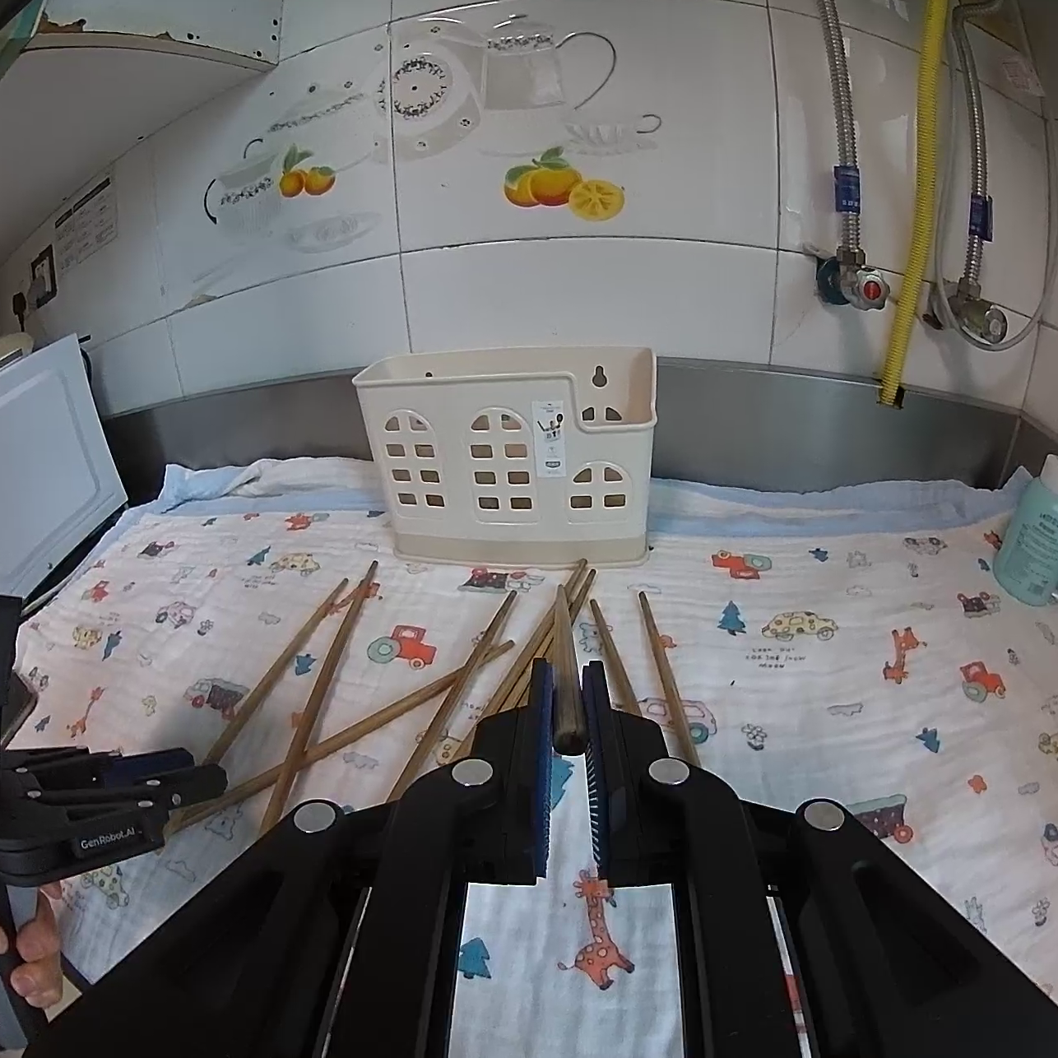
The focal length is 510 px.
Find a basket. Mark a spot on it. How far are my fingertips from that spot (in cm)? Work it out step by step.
Where the fingertips would meet: pixel (564, 688), depth ~ 12.9 cm
Basket: pixel (504, 454), depth ~ 31.2 cm
Forward = object depth - fingertip depth = 31.2 - 12.9 = 18.3 cm
Right of the fingertips ~ -3.6 cm
Down from the fingertips ~ -9.5 cm
Distance = sqrt(forward**2 + right**2 + down**2) = sqrt(18.3**2 + (-3.6)**2 + (-9.5)**2) = 20.9 cm
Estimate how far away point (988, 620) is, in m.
0.28
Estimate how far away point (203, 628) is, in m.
0.31
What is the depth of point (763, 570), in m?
0.35
